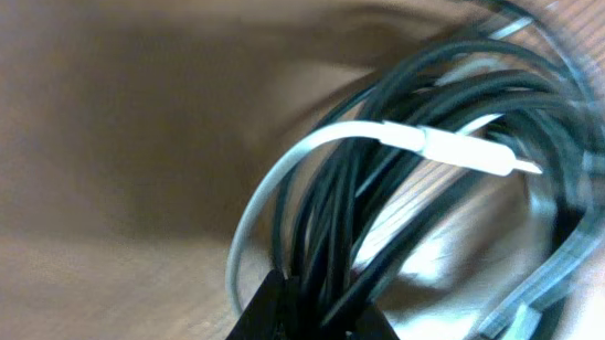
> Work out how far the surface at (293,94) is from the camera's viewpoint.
I'd estimate 136 millimeters.
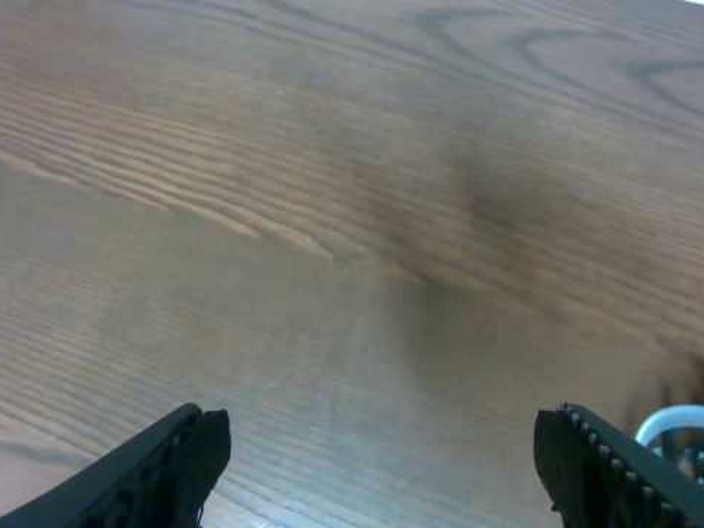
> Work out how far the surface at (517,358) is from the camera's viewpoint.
I'd estimate 328 millimeters.
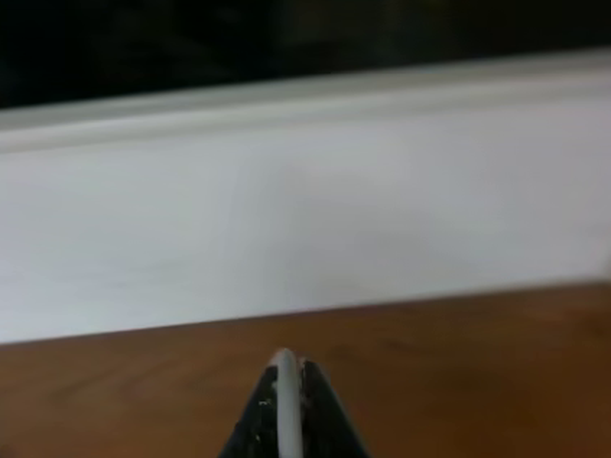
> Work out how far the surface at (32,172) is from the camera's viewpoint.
I'd estimate 517 millimeters.
